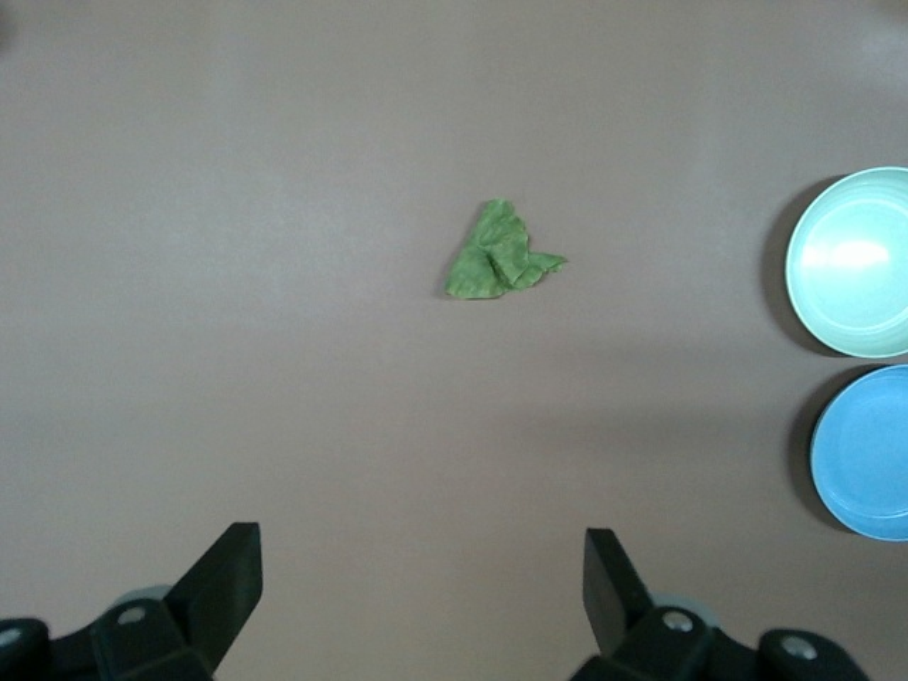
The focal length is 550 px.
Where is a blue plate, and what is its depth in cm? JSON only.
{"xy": [859, 450], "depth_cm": 60.9}
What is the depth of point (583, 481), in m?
0.62
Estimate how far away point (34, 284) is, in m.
0.60
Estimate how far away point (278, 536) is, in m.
0.63
